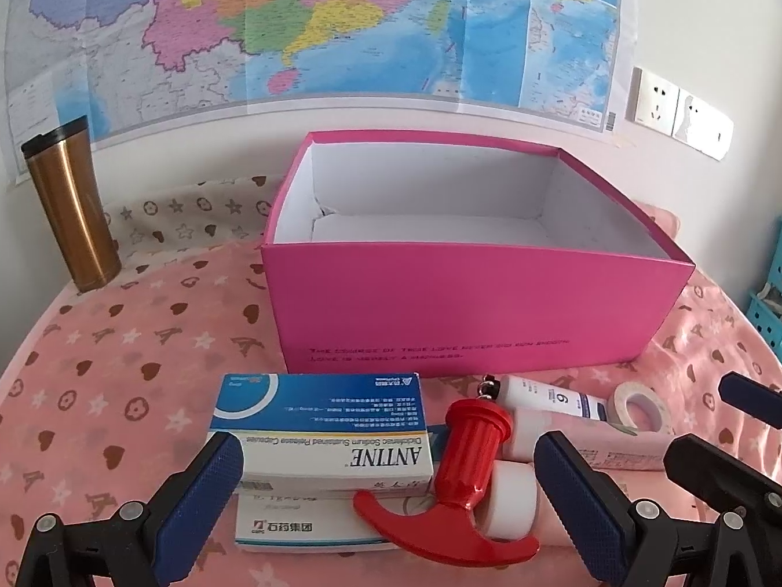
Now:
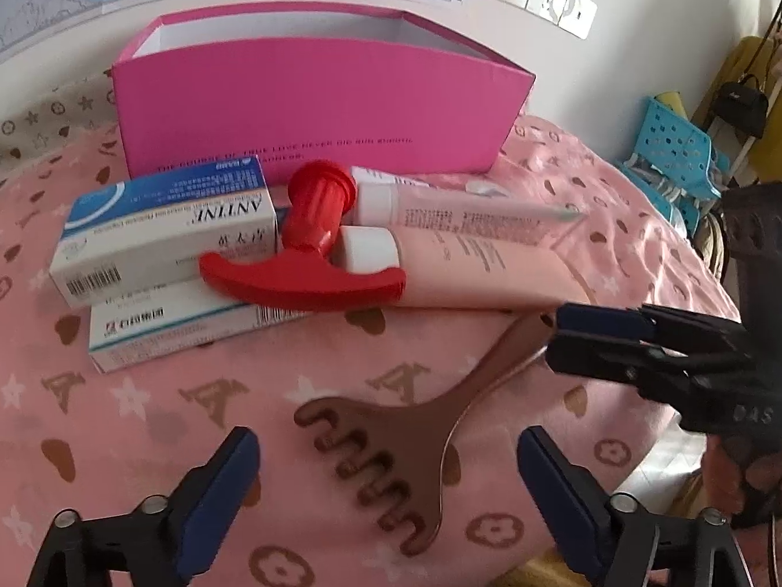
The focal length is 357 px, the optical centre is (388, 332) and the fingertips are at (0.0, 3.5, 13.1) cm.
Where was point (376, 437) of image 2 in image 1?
out of view
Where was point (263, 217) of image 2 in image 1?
[421, 472]
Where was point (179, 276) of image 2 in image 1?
[330, 496]
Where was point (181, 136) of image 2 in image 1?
[337, 327]
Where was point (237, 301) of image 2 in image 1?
[383, 536]
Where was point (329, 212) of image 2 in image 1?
[483, 464]
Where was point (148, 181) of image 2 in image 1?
[303, 383]
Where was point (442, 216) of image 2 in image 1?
[588, 454]
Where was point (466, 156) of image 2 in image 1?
[616, 346]
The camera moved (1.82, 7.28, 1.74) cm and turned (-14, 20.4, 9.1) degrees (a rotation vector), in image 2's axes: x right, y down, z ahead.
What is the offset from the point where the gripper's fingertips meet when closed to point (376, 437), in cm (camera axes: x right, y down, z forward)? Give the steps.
Match in image 1: out of view, so can't triangulate
Estimated depth ≈ 12.7 cm
Right of the camera ≈ -0.5 cm
Down from the camera ≈ 3.9 cm
From the fingertips = (right, down, depth) - fingertips = (-0.5, 3.9, 12.7) - (0.0, 3.5, 13.1) = (-0.5, 0.4, -0.4) cm
Between the fingers? yes
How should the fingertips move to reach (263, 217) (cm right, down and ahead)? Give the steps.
Match in image 1: (421, 472)
Lens distortion: too large to triangulate
Estimated depth ≈ 13.6 cm
Right of the camera ≈ -5.2 cm
Down from the camera ≈ -4.8 cm
From the fingertips = (right, down, depth) - fingertips = (-5.2, -4.8, 13.6) - (0.0, 3.5, 13.1) = (-5.2, -8.3, 0.5) cm
Between the fingers? no
